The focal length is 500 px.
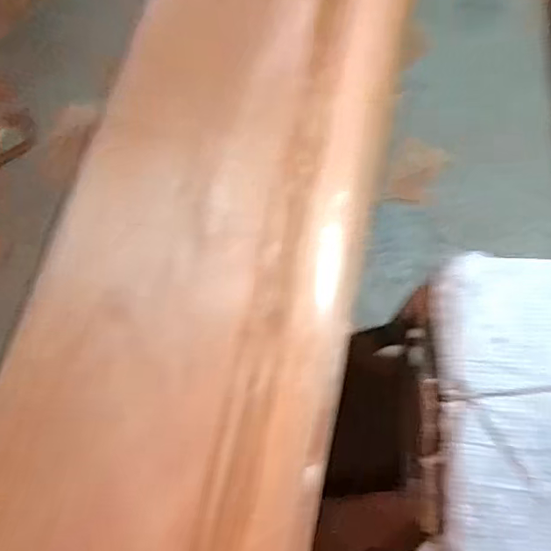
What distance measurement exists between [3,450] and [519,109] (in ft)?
3.992

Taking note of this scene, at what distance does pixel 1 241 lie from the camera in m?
1.416

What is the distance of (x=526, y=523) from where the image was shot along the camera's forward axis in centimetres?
55.3

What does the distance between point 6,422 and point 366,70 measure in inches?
33.41

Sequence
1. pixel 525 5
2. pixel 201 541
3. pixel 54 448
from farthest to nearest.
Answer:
pixel 525 5 → pixel 54 448 → pixel 201 541

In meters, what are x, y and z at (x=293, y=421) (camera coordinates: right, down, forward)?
(0.032, 0.222, 0.786)

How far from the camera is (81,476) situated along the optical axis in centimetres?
81.4

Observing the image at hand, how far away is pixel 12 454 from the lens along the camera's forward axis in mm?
820

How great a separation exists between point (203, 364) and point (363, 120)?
0.539m

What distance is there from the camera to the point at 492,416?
57.9 cm

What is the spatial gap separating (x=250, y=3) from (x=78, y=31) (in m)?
0.842

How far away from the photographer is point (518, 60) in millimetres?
1151

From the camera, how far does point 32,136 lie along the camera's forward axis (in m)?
1.355

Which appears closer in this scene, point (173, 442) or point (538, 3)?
point (173, 442)

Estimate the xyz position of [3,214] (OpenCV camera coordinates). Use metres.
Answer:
(-0.683, -0.161, 1.382)

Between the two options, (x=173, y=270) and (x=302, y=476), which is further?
(x=173, y=270)

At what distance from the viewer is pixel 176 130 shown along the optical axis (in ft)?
3.079

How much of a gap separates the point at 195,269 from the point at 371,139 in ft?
1.423

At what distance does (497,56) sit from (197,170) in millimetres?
819

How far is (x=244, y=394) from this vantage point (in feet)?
2.622

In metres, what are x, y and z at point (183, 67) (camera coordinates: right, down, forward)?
(-0.172, -0.400, 0.975)

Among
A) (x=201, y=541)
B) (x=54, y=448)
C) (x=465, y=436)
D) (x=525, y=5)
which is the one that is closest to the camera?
(x=465, y=436)

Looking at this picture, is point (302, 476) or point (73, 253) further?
point (73, 253)
